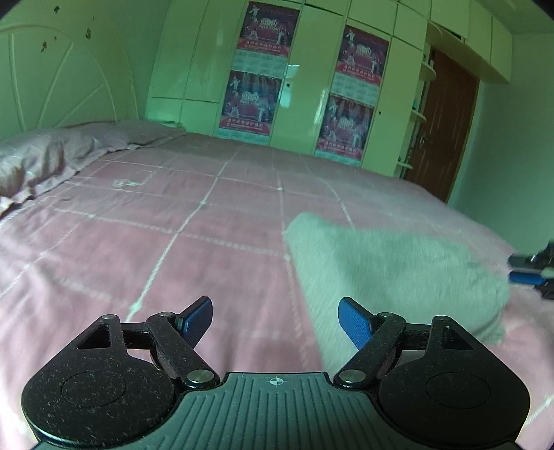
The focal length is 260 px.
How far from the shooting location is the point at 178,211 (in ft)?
1.314

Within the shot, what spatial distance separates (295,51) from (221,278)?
6.315 feet

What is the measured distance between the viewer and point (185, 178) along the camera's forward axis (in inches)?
21.46

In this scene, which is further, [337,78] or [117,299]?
[337,78]

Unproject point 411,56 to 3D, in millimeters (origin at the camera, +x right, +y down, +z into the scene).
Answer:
(1126, -1550, 1553)

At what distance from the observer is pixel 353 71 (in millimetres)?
1627

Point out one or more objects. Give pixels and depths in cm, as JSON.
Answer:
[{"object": "pink bed", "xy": [138, 242], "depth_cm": 29.1}]

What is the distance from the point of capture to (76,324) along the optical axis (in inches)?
6.13

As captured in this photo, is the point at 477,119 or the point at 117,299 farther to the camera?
the point at 477,119

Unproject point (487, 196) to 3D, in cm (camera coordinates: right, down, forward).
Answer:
(234.0, -49.6, 216.6)

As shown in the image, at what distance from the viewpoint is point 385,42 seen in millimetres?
1501

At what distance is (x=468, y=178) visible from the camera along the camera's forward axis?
243.7 cm

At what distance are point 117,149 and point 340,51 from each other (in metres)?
1.767

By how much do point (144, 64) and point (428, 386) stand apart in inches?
79.75

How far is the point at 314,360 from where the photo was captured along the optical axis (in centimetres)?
19.5

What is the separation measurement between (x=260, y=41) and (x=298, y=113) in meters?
0.650

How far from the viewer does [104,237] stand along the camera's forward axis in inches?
10.97

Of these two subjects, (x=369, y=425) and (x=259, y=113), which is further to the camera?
(x=259, y=113)
